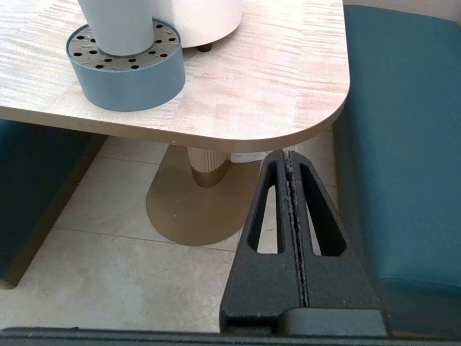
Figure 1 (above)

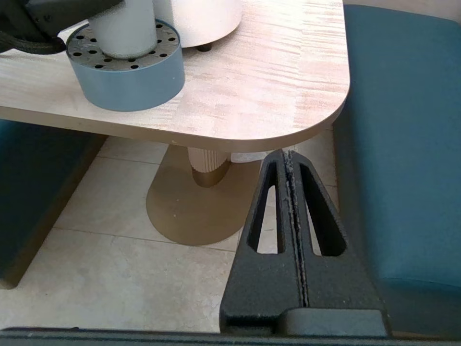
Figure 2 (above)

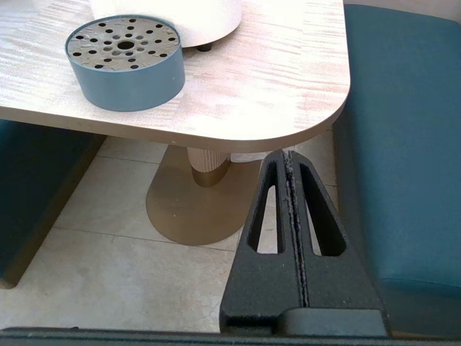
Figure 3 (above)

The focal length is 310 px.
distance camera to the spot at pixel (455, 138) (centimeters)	72.4
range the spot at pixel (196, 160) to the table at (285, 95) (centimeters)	76.9
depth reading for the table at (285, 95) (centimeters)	36.2
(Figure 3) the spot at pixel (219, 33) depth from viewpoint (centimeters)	41.9
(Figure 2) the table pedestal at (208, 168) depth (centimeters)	113.2
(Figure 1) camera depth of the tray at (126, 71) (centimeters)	31.3
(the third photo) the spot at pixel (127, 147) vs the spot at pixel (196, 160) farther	spot at pixel (127, 147)
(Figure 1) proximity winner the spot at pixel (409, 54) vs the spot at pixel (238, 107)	spot at pixel (238, 107)
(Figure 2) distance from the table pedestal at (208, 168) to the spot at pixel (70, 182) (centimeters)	47.7
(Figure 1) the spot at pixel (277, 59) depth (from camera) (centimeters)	41.5
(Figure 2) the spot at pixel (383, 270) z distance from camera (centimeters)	54.6
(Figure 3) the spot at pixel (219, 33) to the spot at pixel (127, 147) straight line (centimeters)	99.6
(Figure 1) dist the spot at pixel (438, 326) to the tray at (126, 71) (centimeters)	79.0
